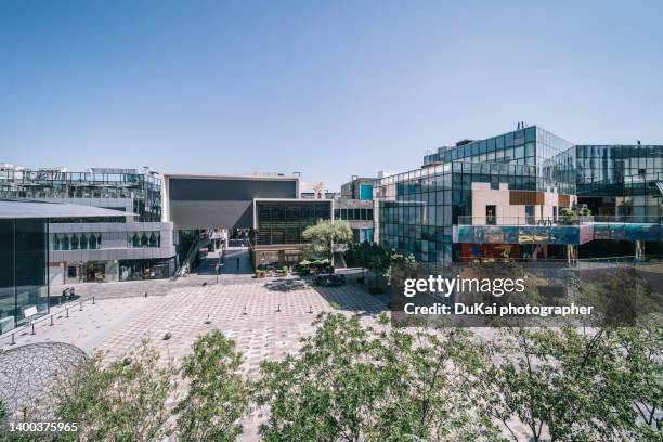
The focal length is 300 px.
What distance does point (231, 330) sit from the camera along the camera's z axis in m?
24.0

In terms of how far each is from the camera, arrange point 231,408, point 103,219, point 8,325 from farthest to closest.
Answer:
point 103,219 → point 8,325 → point 231,408

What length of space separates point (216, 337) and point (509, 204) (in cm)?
2901

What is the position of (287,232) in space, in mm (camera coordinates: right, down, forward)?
(-6807, 1765, 46906)

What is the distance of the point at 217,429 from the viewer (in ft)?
24.7

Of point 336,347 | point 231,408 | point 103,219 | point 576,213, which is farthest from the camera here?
point 103,219

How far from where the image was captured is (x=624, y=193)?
4269 centimetres

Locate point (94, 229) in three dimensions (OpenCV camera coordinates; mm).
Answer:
(-30044, 1031, 38375)

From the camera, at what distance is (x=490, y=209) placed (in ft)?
92.1

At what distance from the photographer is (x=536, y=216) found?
30.9 meters

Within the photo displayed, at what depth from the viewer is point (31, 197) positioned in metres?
40.1

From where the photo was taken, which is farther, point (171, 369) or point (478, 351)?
point (478, 351)

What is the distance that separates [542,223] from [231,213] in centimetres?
4008

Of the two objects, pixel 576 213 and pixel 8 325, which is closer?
pixel 8 325

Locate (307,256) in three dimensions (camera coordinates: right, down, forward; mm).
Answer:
(-3225, 4658, 40000)

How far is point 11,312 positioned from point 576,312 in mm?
39433

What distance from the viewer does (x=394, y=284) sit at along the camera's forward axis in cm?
2945

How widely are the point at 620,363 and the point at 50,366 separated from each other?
55.6 feet

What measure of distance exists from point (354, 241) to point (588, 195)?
35.5 m

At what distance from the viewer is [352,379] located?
7777 mm

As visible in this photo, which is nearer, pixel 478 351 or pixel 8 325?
pixel 478 351

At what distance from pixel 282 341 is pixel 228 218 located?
29.7 m

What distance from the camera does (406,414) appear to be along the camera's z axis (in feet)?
22.9
